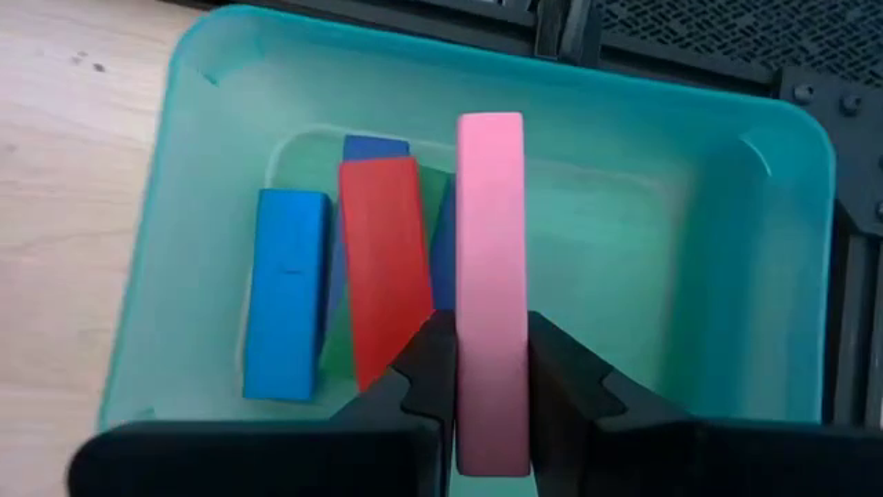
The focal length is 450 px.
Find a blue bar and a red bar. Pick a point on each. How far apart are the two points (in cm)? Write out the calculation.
Blue bar: pixel (287, 293), depth ≈ 16.0 cm
Red bar: pixel (387, 256), depth ≈ 14.0 cm
Gap in the image plane ≈ 4.1 cm
Depth gap = 16.0 - 14.0 = 2.0 cm
Straight-line distance = sqrt(gap in the image plane^2 + depth gap^2) = sqrt(4.1^2 + 2.0^2) = 4.6 cm
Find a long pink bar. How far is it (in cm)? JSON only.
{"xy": [491, 262], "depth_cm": 9.0}
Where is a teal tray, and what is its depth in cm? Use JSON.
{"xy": [747, 207], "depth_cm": 15.6}
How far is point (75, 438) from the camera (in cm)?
16.4
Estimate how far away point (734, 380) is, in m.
0.15
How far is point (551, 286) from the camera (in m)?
0.18
